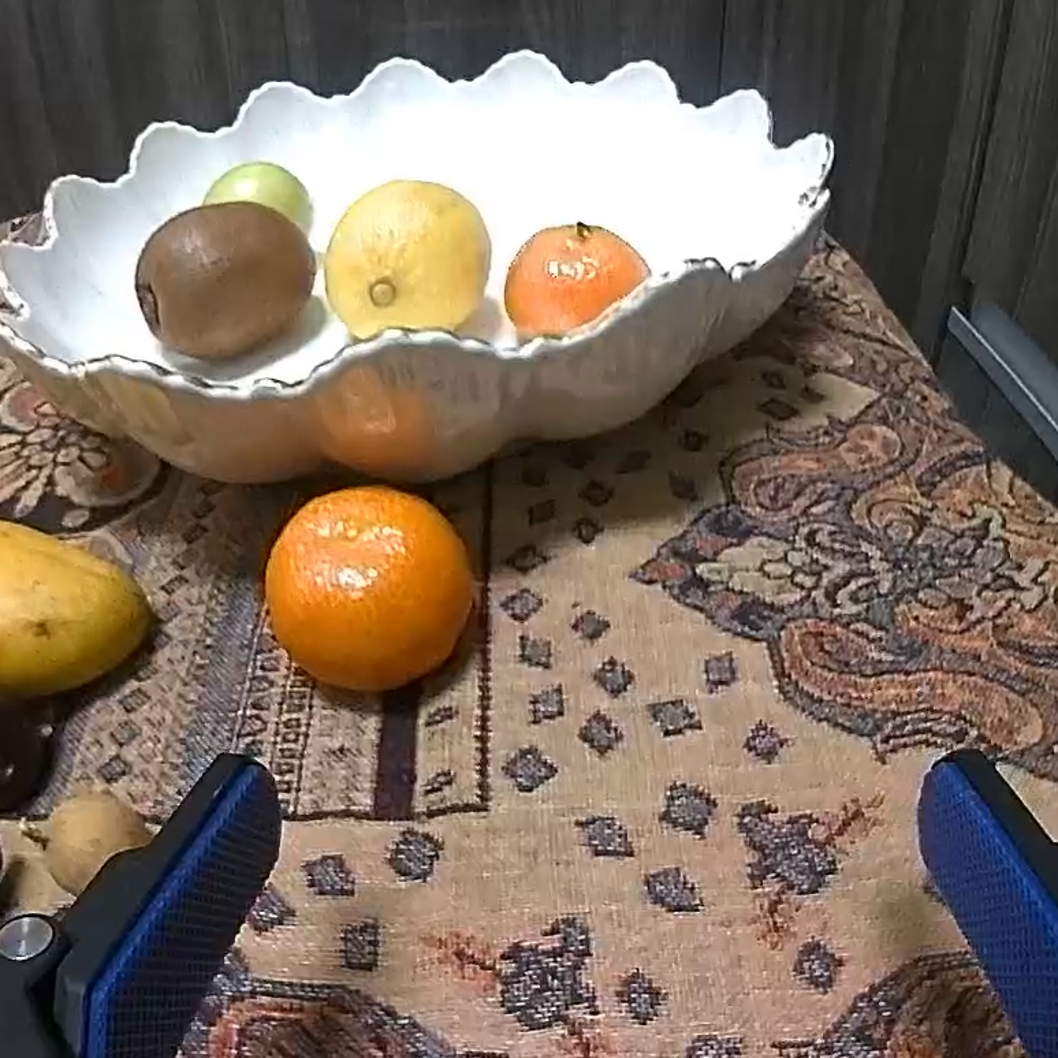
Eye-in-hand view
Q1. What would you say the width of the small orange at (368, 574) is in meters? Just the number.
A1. 0.044

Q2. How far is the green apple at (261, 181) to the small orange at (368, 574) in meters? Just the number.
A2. 0.206

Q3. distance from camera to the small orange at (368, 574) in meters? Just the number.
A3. 0.162

